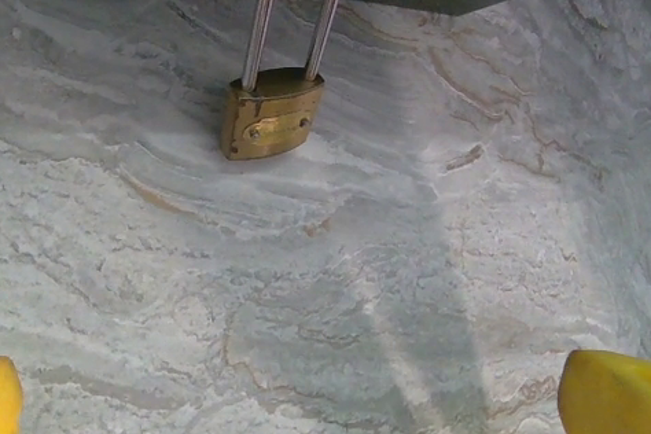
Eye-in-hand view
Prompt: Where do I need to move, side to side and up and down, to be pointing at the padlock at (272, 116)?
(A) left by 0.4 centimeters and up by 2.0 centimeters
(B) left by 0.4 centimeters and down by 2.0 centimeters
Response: A

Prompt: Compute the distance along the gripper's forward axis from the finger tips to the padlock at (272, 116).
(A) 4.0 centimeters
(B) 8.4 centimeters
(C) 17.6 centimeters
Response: B

